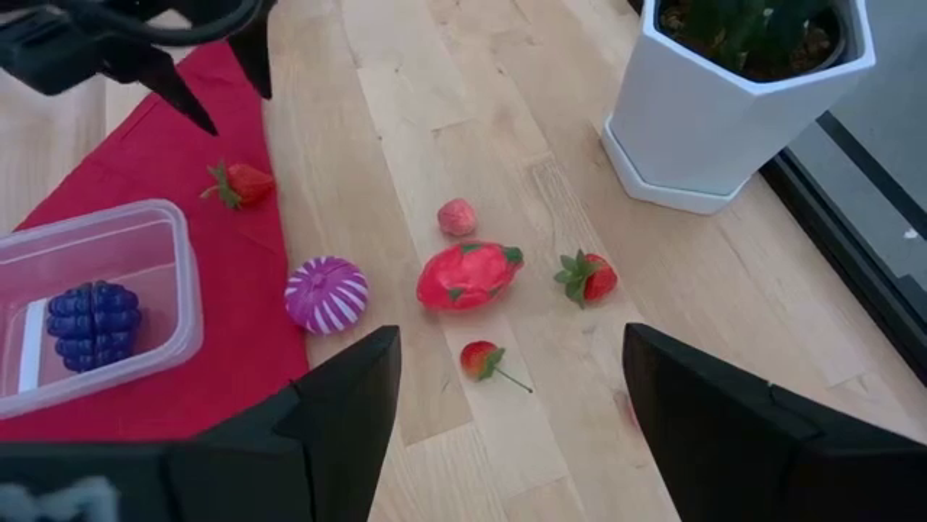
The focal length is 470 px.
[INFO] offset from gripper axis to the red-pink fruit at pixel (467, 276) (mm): left by 10; down by 62
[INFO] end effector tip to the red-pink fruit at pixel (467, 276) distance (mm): 205
